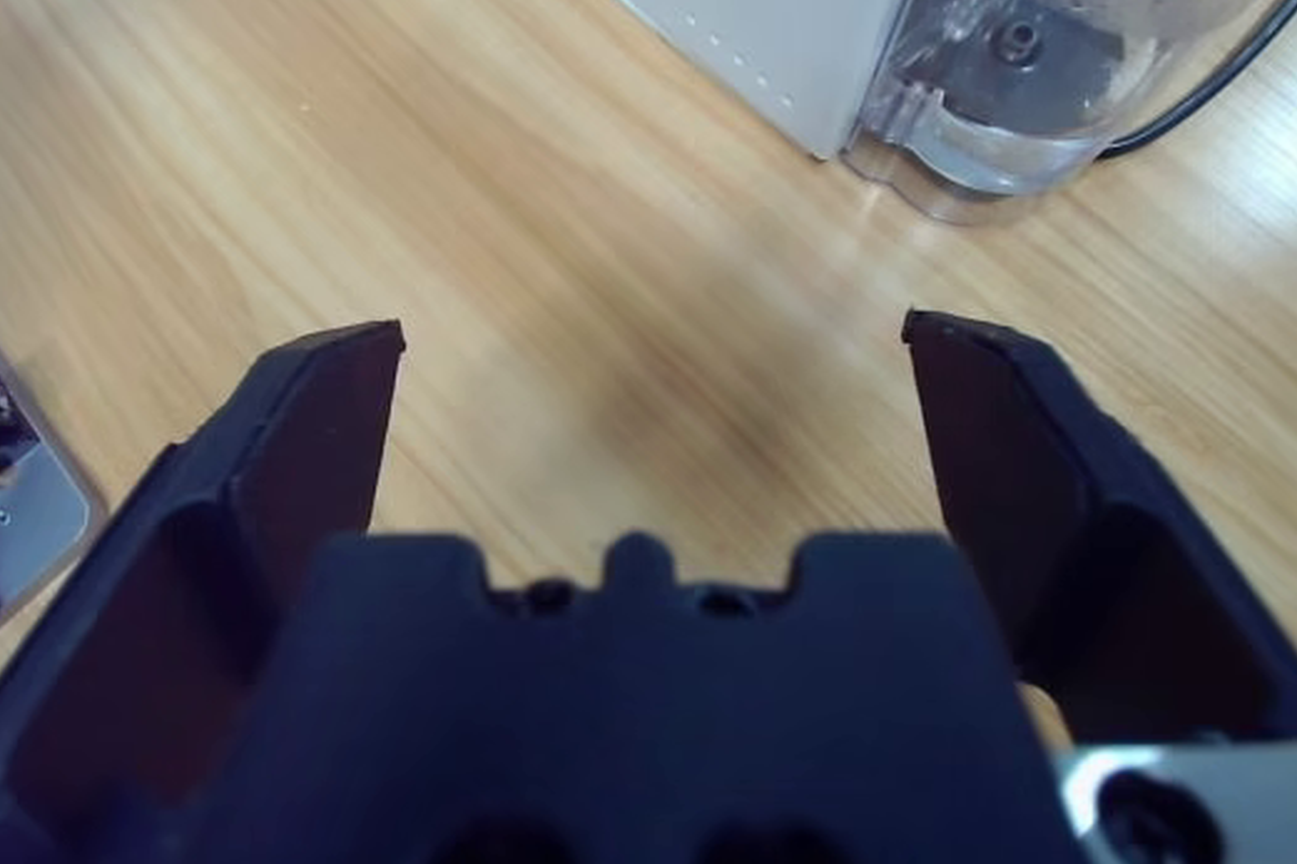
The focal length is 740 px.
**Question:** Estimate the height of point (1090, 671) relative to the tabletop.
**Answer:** 163 mm

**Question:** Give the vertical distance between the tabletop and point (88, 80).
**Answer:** 0 mm

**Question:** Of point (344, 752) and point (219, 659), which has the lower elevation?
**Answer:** point (219, 659)

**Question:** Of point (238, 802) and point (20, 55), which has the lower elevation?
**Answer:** point (20, 55)

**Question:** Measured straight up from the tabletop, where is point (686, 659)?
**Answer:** 196 mm

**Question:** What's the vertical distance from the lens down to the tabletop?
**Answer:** 250 mm

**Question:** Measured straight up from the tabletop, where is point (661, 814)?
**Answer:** 203 mm

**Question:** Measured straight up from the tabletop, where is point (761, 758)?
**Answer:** 201 mm

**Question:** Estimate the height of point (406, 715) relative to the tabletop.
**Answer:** 200 mm

